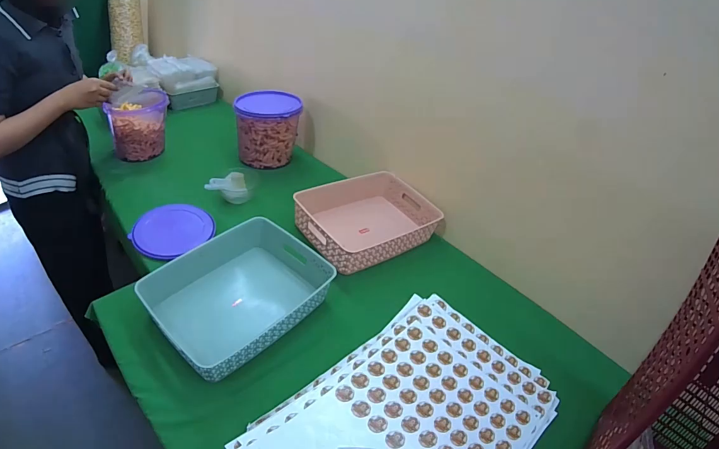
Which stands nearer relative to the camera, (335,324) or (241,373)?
(241,373)

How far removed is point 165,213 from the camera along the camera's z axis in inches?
33.90

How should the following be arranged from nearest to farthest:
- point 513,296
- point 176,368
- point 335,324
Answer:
point 176,368
point 335,324
point 513,296

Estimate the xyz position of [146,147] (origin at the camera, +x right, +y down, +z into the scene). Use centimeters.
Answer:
(-64.6, -23.9, 103.8)

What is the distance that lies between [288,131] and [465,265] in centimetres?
61.7

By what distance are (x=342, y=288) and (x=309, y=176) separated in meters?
0.475

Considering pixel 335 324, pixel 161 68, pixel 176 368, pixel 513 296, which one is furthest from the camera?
pixel 161 68

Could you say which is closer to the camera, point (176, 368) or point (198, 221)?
point (176, 368)

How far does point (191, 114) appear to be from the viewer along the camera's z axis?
1385 millimetres

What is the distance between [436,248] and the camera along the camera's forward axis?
932 mm

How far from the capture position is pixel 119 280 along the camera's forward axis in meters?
1.141

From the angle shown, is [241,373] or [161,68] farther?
[161,68]

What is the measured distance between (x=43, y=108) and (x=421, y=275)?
955 mm

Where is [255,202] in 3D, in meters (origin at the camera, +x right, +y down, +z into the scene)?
(-0.268, -0.058, 0.974)

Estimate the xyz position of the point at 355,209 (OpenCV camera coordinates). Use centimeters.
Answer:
(-1.0, -4.0, 106.8)

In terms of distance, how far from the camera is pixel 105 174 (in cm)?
96.7

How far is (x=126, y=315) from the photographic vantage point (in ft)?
1.979

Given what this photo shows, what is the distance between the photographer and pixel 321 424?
0.540m

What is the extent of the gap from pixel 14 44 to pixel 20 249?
150.9cm

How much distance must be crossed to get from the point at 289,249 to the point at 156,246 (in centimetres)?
30.6

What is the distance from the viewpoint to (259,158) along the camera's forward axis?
1.110 meters

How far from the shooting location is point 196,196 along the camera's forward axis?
957mm

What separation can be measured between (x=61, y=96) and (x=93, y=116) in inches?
24.95
